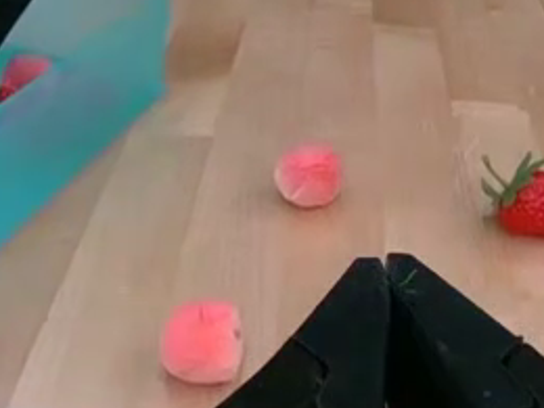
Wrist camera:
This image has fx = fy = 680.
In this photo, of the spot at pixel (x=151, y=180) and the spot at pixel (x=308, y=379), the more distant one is the spot at pixel (x=151, y=180).
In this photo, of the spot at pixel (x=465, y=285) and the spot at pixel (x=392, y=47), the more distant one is the spot at pixel (x=392, y=47).
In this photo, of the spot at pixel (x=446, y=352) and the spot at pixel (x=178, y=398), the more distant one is the spot at pixel (x=178, y=398).
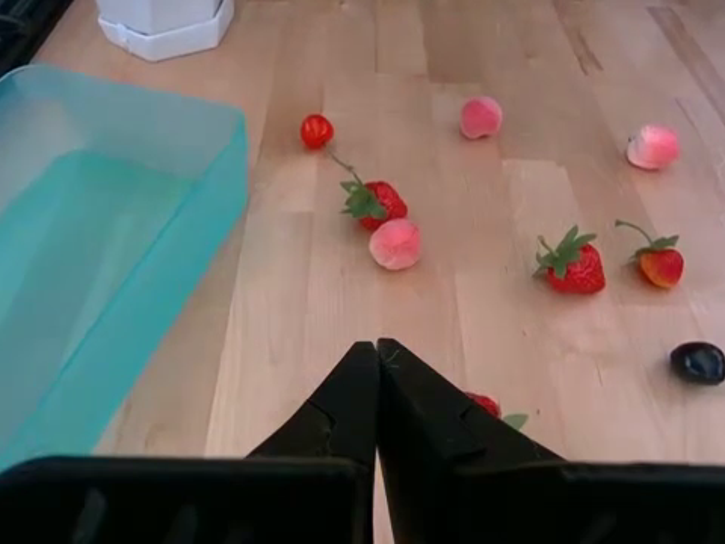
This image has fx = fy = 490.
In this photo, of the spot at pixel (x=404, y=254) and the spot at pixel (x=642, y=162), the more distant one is the spot at pixel (x=642, y=162).
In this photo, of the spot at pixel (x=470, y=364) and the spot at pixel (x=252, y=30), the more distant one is the spot at pixel (x=252, y=30).
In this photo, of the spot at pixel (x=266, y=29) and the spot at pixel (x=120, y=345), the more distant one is the spot at pixel (x=266, y=29).
